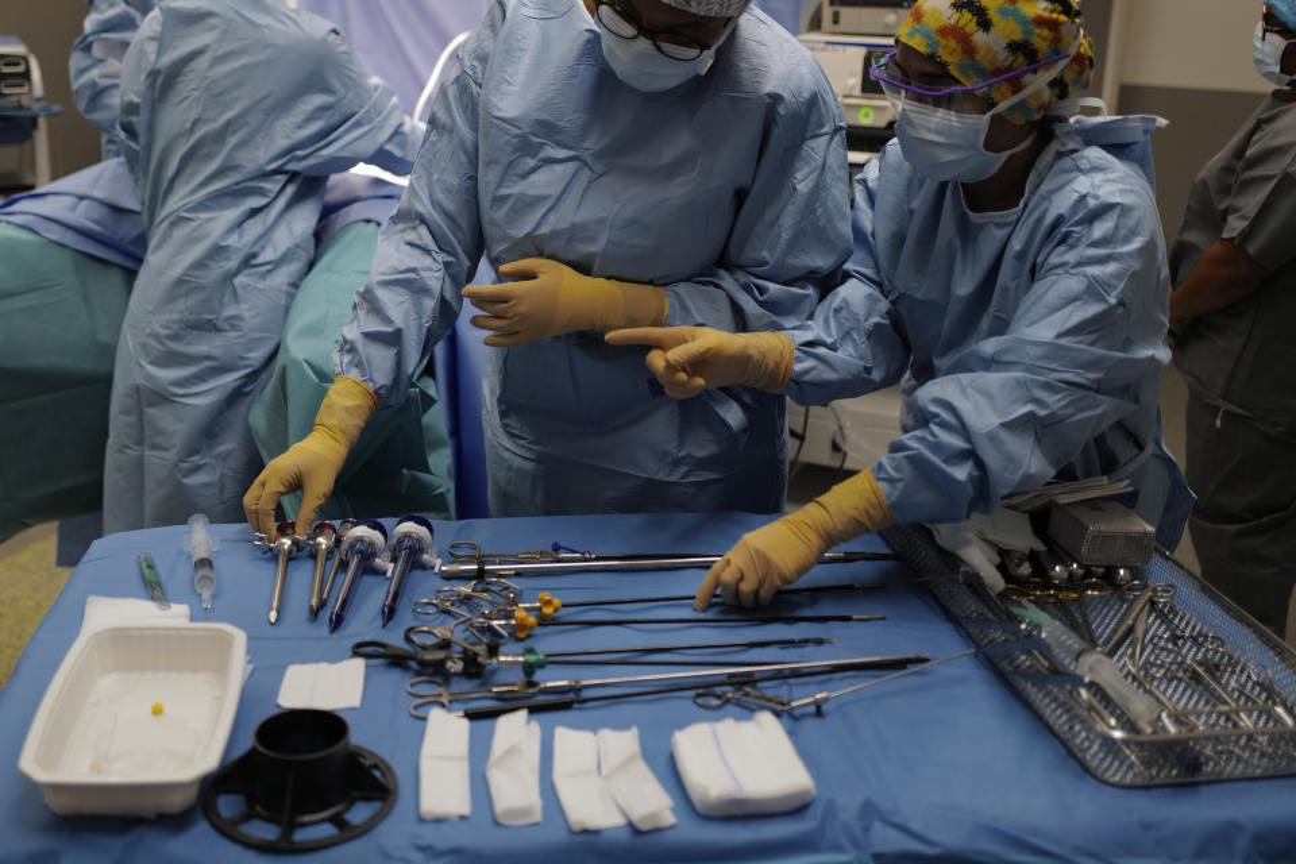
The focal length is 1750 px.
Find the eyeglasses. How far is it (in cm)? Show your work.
Position in the image: (945, 95)
Opposite edges: (875, 78), (1069, 57)
Apparent size = sqrt((1069 - 875)**2 + (78 - 57)**2) = 195 px
Actual size ~ 18.9 cm
Depth = focal length * actual size / apparent size = 1750 * 18.9 / 195 = 169.6 cm
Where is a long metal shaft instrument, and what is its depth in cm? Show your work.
Position in the image: (650, 678)
Opposite edges: (447, 694), (925, 658)
Apparent size = sqrt((925 - 447)**2 + (694 - 658)**2) = 479 px
Actual size ~ 41.4 cm
Depth = focal length * actual size / apparent size = 1750 * 41.4 / 479 = 151.3 cm
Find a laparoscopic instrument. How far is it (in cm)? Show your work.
Position in the image: (582, 656)
Opposite edges: (351, 652), (833, 640)
Apparent size = sqrt((833 - 351)**2 + (652 - 640)**2) = 482 px
Actual size ~ 42.3 cm
Depth = focal length * actual size / apparent size = 1750 * 42.3 / 482 = 153.6 cm
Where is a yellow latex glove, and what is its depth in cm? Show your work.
Position in the image: (558, 304)
Opposite edges: (471, 301), (663, 301)
Apparent size = 663 - 471 = 192 px
Actual size ~ 19.7 cm
Depth = focal length * actual size / apparent size = 1750 * 19.7 / 192 = 179.6 cm
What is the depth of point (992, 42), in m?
1.644
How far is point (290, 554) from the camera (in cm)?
171.6
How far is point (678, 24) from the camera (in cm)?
172.8
